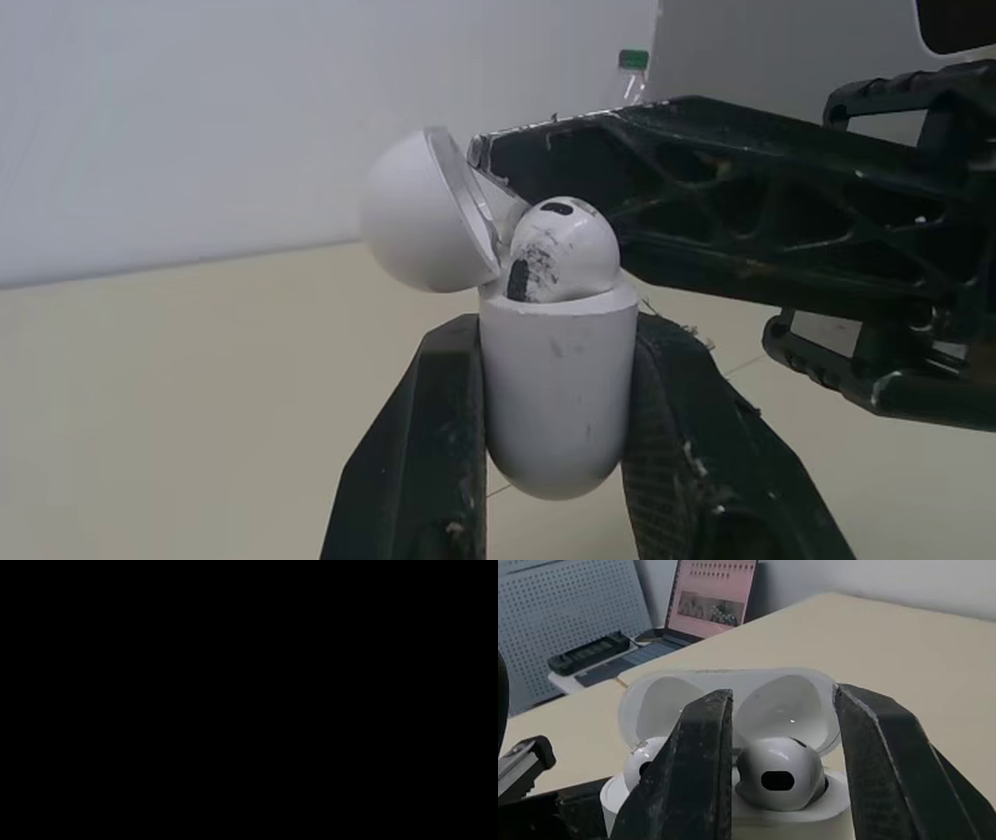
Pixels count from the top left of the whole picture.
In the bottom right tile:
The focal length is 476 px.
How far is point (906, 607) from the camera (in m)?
0.763
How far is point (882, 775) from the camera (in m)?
0.071
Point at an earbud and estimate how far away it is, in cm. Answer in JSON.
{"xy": [779, 777], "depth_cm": 10.4}
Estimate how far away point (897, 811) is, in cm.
6.4
